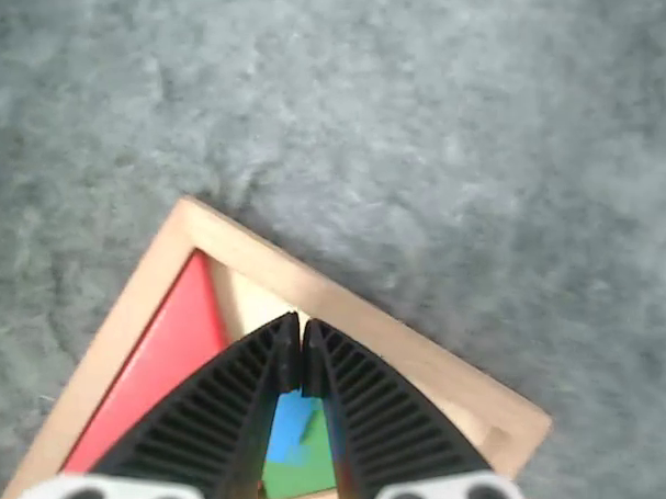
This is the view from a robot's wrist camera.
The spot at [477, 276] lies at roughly 14 centimetres from the camera.
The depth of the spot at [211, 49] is 13 centimetres.
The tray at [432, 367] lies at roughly 14 centimetres from the camera.
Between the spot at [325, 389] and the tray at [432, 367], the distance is 4 centimetres.
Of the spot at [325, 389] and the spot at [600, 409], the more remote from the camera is the spot at [600, 409].
